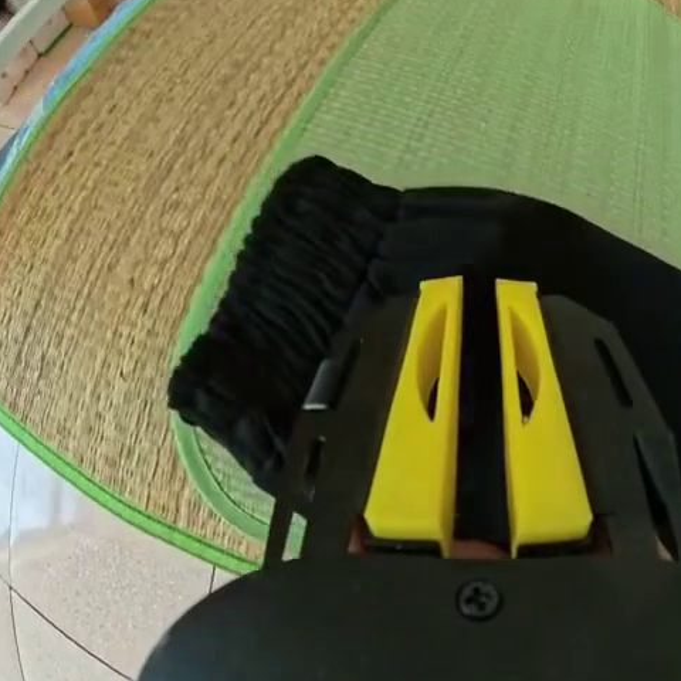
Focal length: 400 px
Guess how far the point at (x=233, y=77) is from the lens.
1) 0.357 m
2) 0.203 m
1) 0.357 m
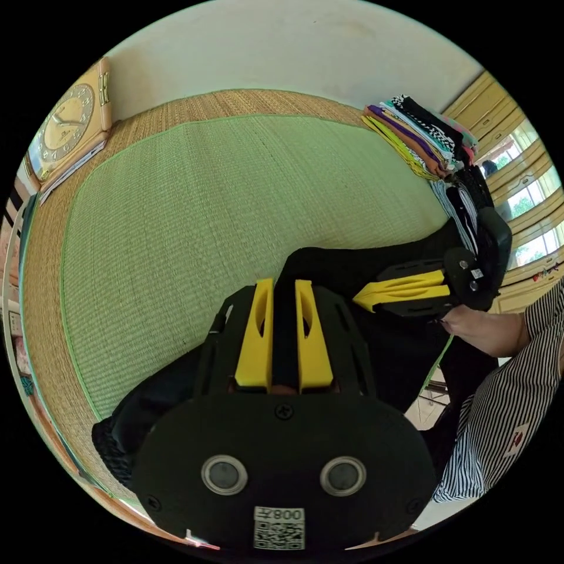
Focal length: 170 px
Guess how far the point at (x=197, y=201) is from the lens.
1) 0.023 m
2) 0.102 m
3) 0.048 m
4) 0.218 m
4) 0.218 m
